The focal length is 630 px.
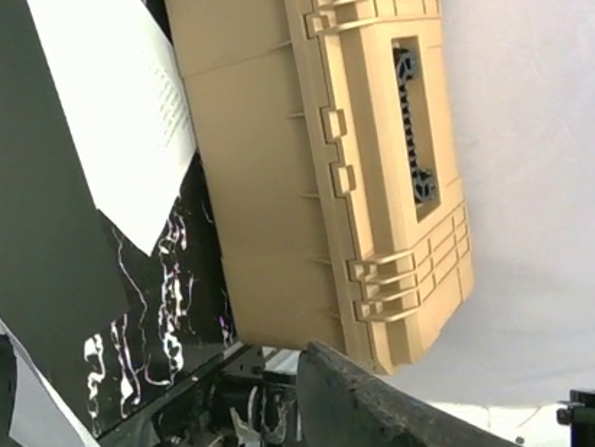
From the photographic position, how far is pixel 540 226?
30.11 inches

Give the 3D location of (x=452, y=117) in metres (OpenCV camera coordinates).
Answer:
(0.171, -0.119, 0.777)

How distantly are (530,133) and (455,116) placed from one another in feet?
0.264

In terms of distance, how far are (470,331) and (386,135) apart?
1.164 ft

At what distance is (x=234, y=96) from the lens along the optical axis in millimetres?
628

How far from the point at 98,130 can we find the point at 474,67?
42.9 centimetres

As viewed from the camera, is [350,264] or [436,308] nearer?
[350,264]

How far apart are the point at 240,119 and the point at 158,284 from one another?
183 millimetres

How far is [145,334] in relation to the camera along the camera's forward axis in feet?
1.938

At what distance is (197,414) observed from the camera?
64.3 cm

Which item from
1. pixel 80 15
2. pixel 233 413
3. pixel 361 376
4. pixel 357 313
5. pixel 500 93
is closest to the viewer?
pixel 361 376

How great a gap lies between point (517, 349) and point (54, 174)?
0.588 m

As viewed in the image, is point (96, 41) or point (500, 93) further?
point (500, 93)

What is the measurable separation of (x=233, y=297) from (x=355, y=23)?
317 mm

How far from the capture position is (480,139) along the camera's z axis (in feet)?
2.528

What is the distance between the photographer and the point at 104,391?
1.762 ft

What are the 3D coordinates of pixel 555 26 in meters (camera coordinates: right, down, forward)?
(0.254, -0.198, 0.715)

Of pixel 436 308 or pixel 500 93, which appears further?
pixel 500 93

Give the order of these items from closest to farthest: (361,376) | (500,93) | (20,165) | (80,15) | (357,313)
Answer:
(361,376) → (20,165) → (80,15) → (357,313) → (500,93)

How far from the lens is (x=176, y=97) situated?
65.8cm

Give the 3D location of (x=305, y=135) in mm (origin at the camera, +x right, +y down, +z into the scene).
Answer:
(4, -80, 595)

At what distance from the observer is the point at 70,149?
1.711 ft

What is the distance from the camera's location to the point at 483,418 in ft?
1.889
